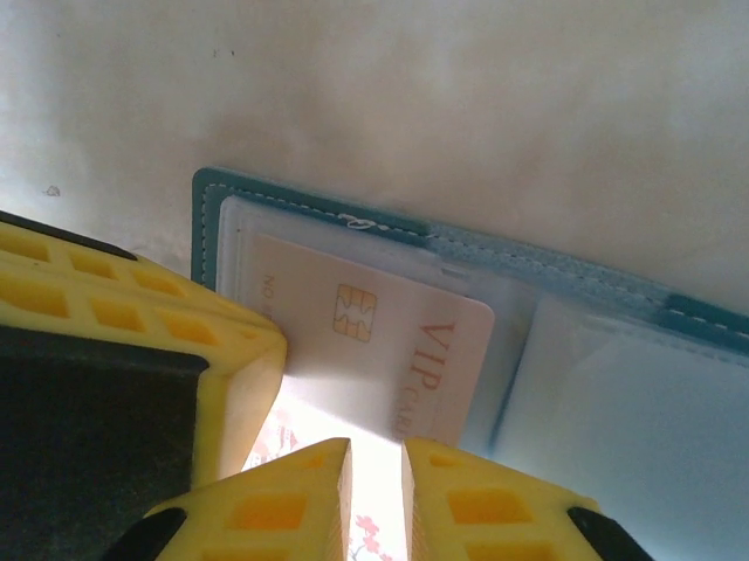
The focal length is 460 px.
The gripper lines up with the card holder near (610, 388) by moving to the right.
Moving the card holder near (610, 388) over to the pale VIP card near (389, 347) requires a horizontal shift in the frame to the left.
